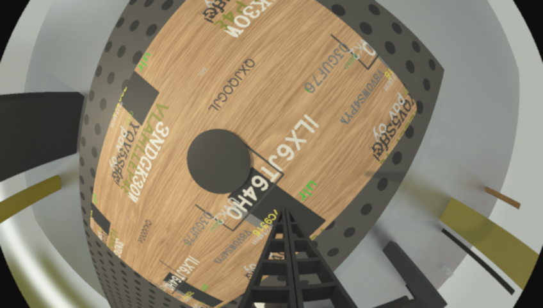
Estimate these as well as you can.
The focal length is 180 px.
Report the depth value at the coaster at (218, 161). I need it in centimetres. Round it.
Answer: Approximately 23 centimetres.
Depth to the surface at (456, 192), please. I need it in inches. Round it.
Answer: Approximately 44 inches.
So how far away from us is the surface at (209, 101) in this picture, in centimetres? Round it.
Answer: Approximately 22 centimetres.
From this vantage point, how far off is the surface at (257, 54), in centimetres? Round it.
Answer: Approximately 20 centimetres.
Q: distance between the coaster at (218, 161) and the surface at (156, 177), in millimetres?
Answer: Approximately 115 millimetres.
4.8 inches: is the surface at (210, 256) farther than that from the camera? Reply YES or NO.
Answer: YES.
